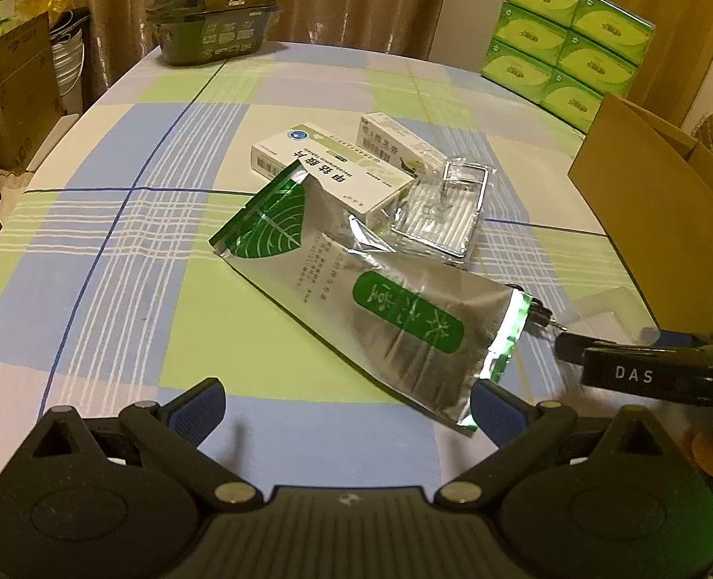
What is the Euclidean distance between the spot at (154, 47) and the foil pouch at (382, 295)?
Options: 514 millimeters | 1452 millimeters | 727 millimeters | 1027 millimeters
1452 millimeters
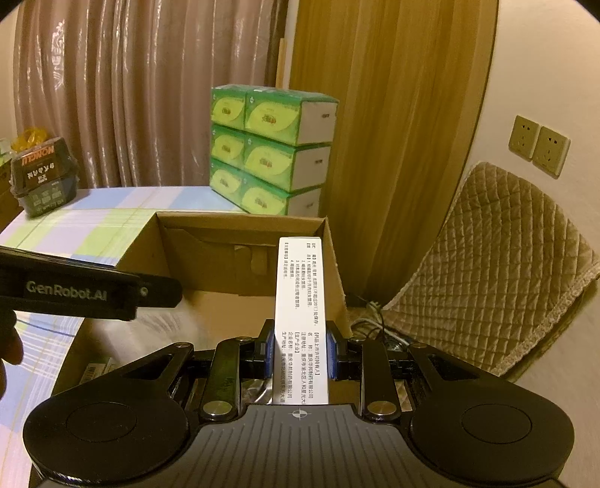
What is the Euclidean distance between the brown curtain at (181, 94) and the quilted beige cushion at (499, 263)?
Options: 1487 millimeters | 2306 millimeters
1487 millimeters
